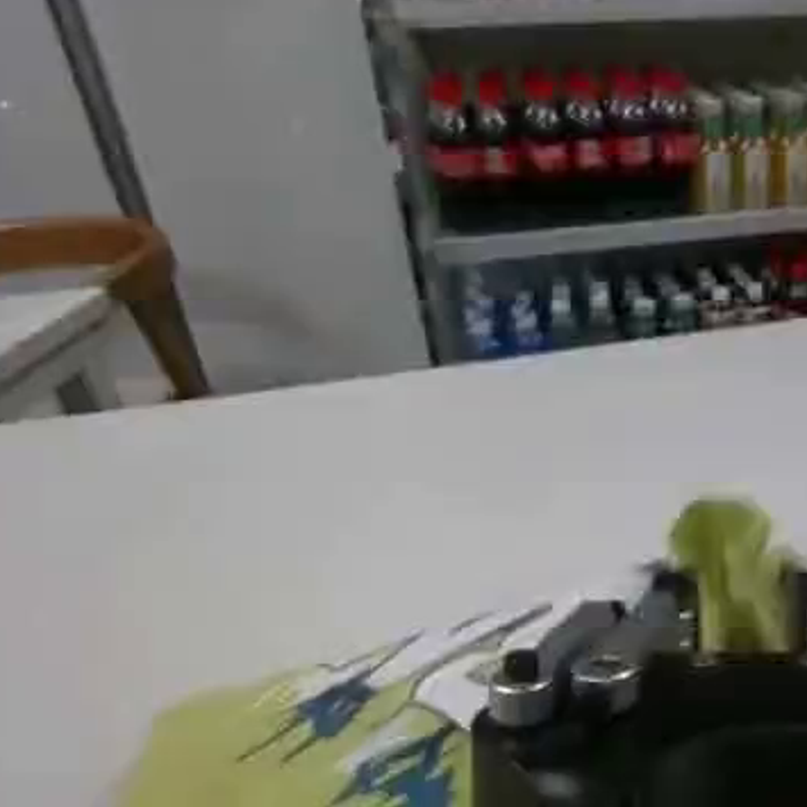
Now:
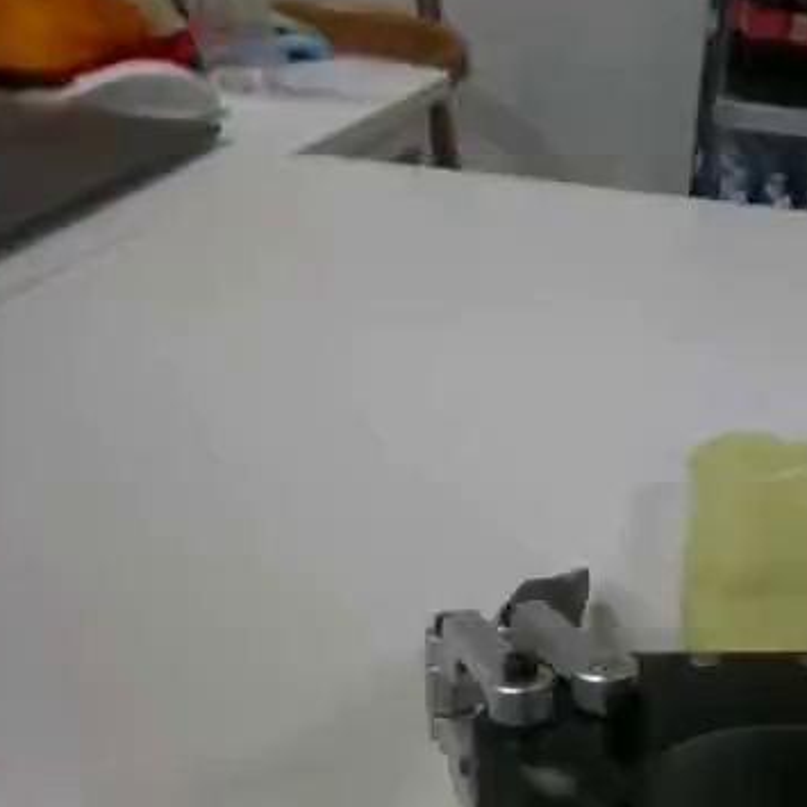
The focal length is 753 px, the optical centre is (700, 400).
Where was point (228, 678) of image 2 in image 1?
out of view
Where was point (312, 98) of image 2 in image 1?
out of view
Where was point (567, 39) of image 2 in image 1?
[290, 205]
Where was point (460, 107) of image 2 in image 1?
[192, 297]
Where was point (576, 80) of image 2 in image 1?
[311, 242]
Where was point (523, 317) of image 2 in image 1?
[67, 590]
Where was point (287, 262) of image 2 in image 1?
out of view
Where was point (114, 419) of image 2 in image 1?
out of view
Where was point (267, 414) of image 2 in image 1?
out of view
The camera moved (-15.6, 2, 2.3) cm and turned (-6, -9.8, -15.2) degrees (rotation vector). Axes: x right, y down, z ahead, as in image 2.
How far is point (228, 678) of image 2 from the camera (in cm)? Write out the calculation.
Same point in image 1: out of view, so can't triangulate
Depth ≈ 19.5 cm
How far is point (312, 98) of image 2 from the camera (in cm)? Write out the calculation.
Same point in image 1: out of view, so can't triangulate
Depth ≈ 72.1 cm
